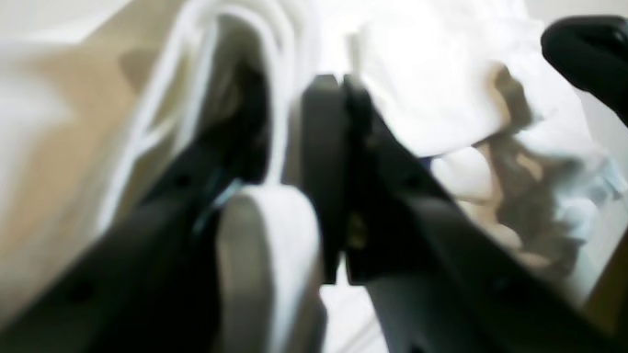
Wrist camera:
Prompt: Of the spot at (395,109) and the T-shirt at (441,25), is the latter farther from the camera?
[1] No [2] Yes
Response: 2

